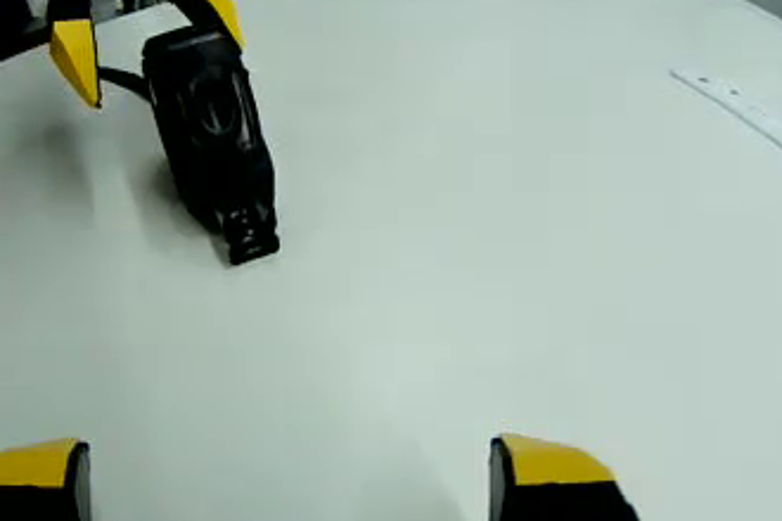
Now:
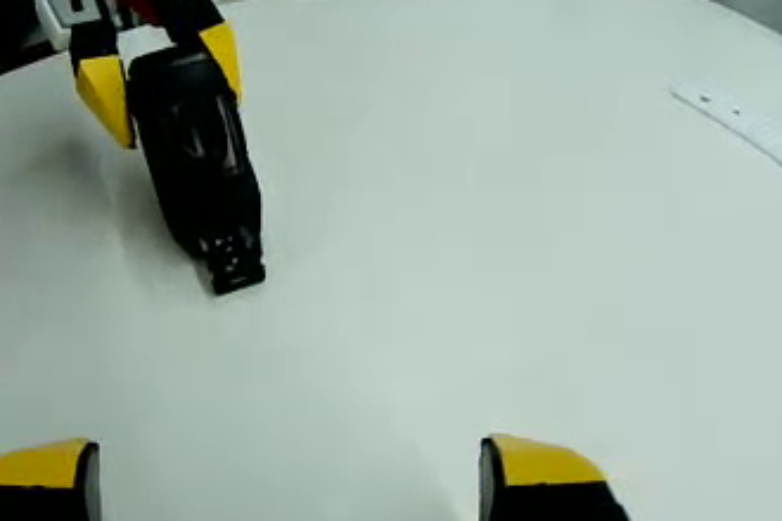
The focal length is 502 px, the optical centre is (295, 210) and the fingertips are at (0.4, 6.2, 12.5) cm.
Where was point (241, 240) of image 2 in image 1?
[256, 213]
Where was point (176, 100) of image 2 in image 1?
[192, 78]
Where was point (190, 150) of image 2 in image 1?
[208, 126]
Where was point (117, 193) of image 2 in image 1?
[131, 173]
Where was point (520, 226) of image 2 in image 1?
[523, 202]
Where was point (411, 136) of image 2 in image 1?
[416, 113]
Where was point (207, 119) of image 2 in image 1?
[222, 96]
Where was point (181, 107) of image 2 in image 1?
[197, 85]
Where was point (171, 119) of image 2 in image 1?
[188, 96]
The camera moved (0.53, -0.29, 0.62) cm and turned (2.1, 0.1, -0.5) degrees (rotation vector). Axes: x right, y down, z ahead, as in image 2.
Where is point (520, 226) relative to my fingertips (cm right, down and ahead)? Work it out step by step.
In image 1: (523, 202)
Lens distortion: too large to triangulate
Depth by eye ≈ 23.3 cm
Right of the camera ≈ 11.2 cm
Down from the camera ≈ 0.8 cm
From the fingertips = (right, down, depth) - fingertips = (11.2, 0.8, 23.3) - (0.4, 6.2, 12.5) = (10.8, -5.4, 10.8) cm
If I closed now, would that point be between the fingertips? no
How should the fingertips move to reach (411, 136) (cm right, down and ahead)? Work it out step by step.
In image 1: (416, 113)
Lens distortion: small
Corrected for the turn = (416, 113) rotated by (-2.1, -0.1, 0.5) degrees = (415, 133)
Parallax in x = 415 - 411 = 4 px, too small to triangulate
Depth by eye ≈ 30.5 cm
Right of the camera ≈ 7.2 cm
Down from the camera ≈ -4.6 cm
From the fingertips = (right, down, depth) - fingertips = (7.2, -4.6, 30.5) - (0.4, 6.2, 12.5) = (6.8, -10.8, 18.0) cm
If I closed now, would that point be between the fingertips? no
